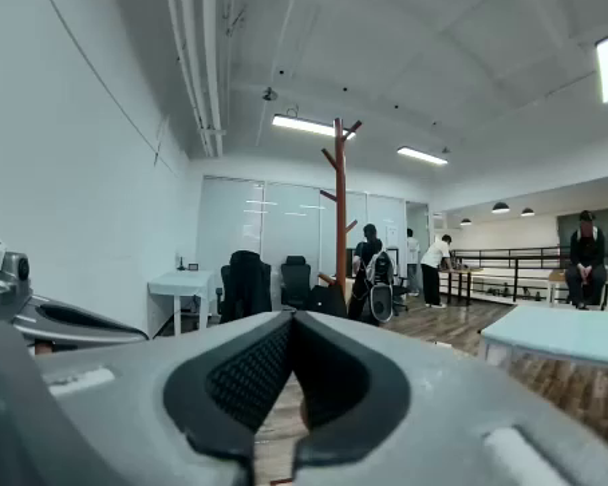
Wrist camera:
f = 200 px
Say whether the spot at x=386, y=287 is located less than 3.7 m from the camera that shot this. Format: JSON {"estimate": true}
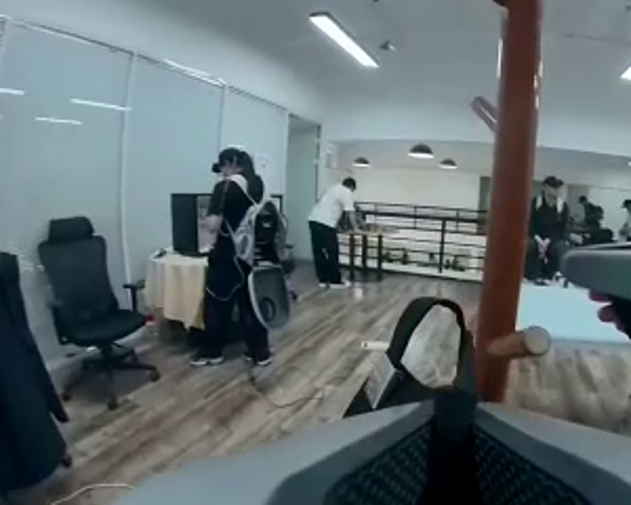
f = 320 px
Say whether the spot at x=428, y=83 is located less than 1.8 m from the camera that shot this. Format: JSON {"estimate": false}
